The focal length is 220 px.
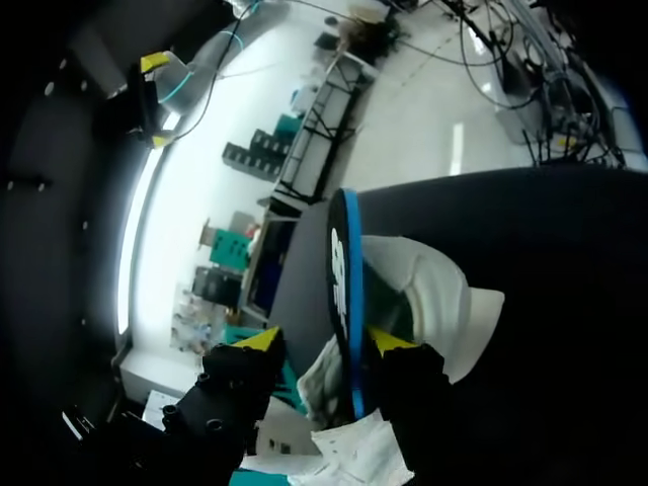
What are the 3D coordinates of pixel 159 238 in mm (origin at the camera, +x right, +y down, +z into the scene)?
(-2268, -135, 2294)

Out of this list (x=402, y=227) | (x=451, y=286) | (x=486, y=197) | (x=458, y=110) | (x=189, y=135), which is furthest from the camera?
(x=189, y=135)

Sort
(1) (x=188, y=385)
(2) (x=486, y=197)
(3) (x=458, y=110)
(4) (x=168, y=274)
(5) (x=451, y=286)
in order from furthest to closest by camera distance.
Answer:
(1) (x=188, y=385) → (4) (x=168, y=274) → (3) (x=458, y=110) → (2) (x=486, y=197) → (5) (x=451, y=286)

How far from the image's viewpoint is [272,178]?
2537 millimetres

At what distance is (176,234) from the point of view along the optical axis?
2.376 meters

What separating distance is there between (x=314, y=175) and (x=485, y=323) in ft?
10.240

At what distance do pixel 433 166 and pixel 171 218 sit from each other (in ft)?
9.786

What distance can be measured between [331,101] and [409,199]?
3500 mm

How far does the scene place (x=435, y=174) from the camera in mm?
1158

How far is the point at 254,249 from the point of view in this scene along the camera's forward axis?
7.377 feet

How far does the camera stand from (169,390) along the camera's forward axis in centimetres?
209.4

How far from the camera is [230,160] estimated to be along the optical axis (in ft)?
7.265

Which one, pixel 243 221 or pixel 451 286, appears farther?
pixel 243 221

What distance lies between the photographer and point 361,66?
8.301 ft

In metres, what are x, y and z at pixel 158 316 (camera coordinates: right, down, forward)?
(-2.541, 1.040, 2.416)

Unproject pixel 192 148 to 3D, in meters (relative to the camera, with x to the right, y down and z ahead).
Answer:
(-1.761, -1.334, 2.232)

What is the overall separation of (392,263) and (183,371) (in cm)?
405.1

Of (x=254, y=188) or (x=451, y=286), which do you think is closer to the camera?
(x=451, y=286)

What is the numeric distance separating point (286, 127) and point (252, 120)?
514 mm

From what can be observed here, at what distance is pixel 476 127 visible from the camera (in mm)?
874

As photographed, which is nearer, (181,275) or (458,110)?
(458,110)

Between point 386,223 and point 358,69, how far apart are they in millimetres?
3963

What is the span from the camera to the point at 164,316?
8.044 ft
